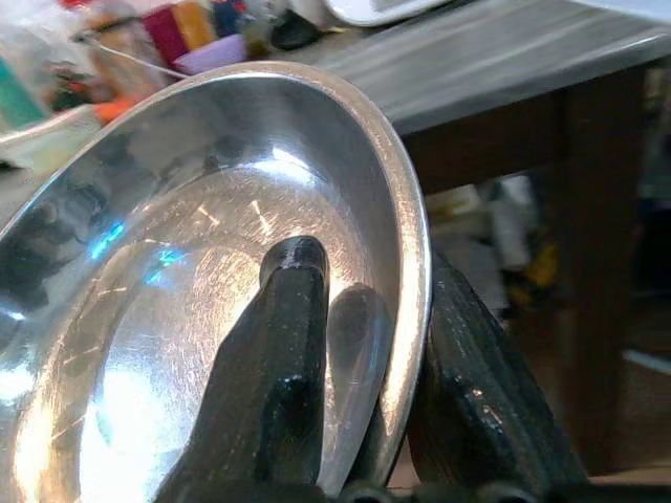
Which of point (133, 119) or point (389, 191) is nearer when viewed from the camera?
point (389, 191)

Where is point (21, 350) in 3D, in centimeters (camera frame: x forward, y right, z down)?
(16.0, -12.1, 4.0)

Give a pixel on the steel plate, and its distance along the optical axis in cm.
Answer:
(158, 292), 15.8 cm

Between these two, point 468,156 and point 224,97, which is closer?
point 224,97

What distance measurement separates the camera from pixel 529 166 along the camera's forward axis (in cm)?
37.9

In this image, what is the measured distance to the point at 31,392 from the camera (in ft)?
0.505

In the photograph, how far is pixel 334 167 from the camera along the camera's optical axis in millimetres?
127

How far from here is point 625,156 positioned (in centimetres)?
36.5

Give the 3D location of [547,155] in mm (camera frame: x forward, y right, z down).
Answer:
(370, 184, -79)

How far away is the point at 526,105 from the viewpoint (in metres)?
0.328

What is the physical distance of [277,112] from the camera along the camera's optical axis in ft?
0.443

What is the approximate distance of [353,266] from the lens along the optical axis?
117mm

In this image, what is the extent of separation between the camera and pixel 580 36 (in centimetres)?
33.3

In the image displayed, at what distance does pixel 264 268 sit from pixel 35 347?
0.418 feet

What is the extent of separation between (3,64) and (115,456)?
1022 millimetres

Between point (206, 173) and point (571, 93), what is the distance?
291 millimetres

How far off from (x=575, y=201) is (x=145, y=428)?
0.402 meters

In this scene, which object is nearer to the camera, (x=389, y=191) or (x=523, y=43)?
(x=389, y=191)
